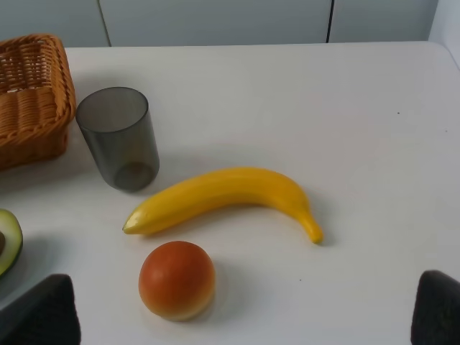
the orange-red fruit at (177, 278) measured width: 6.4 cm.
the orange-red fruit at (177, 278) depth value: 35.5 cm.
